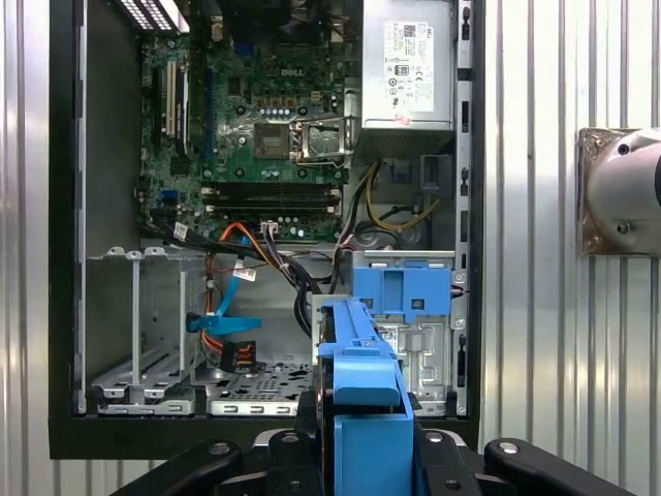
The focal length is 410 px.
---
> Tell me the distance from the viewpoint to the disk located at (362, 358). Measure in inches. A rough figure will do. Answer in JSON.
{"result_in": 5}
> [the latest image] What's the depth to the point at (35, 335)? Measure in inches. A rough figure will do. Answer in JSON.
{"result_in": 20}
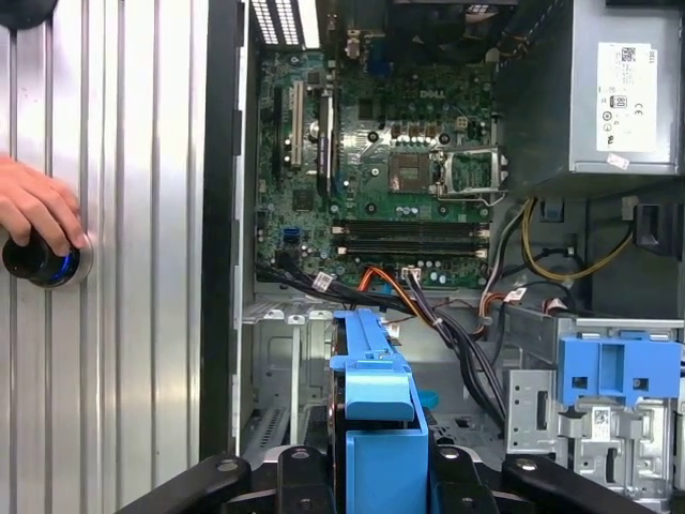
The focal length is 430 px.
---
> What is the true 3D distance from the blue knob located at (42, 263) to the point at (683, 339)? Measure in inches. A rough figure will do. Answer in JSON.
{"result_in": 22}
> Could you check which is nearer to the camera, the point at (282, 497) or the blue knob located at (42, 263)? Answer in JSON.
{"result": "point at (282, 497)"}
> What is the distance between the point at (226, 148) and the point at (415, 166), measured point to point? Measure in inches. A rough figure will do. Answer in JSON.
{"result_in": 9}
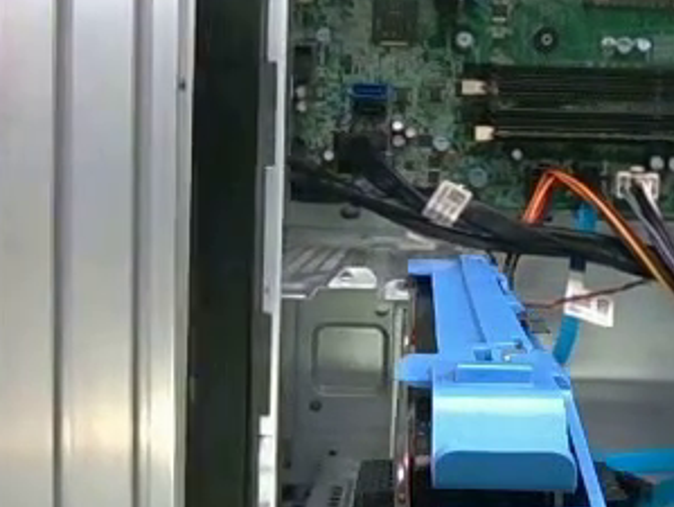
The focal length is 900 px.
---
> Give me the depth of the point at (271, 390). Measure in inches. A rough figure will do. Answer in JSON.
{"result_in": 11}
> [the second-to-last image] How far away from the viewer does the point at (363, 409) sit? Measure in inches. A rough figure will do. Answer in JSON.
{"result_in": 4}
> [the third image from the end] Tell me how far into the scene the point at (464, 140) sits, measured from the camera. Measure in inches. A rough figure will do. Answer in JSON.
{"result_in": 14}
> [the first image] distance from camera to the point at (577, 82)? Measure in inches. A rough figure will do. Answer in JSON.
{"result_in": 20}
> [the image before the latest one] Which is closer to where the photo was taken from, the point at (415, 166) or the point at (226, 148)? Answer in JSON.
{"result": "point at (226, 148)"}
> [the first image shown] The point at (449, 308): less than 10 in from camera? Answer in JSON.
{"result": false}
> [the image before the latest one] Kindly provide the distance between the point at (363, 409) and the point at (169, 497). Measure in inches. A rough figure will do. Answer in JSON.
{"result_in": 2}
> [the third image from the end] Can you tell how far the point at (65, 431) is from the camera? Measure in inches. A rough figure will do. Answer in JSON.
{"result_in": 13}
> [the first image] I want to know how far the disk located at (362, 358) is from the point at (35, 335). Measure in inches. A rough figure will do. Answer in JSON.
{"result_in": 21}
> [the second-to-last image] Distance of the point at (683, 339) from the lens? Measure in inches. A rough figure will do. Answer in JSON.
{"result_in": 12}
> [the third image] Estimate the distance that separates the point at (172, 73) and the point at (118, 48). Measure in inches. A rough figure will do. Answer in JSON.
{"result_in": 1}
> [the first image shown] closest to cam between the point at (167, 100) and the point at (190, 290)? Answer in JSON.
{"result": "point at (190, 290)"}
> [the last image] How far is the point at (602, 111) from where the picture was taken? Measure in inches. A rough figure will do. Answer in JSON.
{"result_in": 16}
